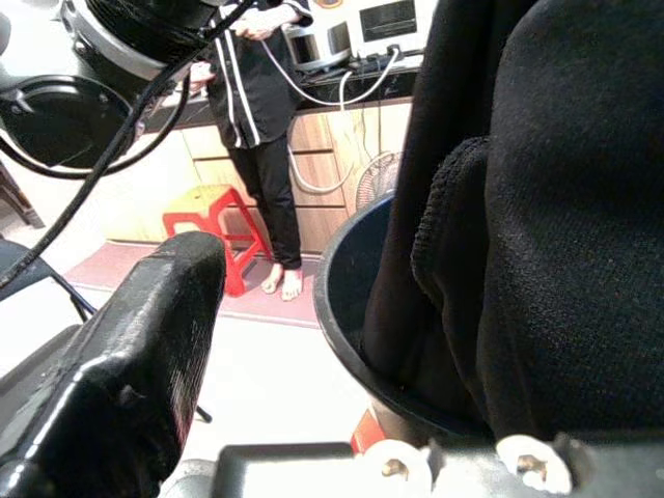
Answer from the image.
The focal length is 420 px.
Given the point at [49, 101] and the point at [578, 155], the farther one from the lens is the point at [49, 101].
The point at [136, 426] appears at a camera distance of 6 cm.
Weighing the point at [117, 483] against the point at [70, 66] for camera distance, the nearer is the point at [117, 483].
distance from the point at [136, 426] to the point at [578, 155] is roughly 9 cm
distance from the point at [70, 66] to the point at [49, 101] is roughly 2 cm
The point at [117, 483] lies at a distance from the point at [564, 294] of about 8 cm.
The image puts the point at [564, 294] at a depth of 8 cm.
